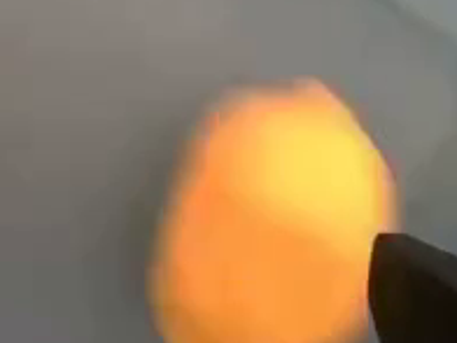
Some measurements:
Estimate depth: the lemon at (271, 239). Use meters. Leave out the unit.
0.160

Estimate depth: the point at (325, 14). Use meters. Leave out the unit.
0.208

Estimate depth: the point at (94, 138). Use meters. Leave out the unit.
0.191

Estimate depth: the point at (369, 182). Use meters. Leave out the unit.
0.171

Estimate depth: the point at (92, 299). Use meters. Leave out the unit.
0.198

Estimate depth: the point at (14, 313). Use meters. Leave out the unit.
0.191

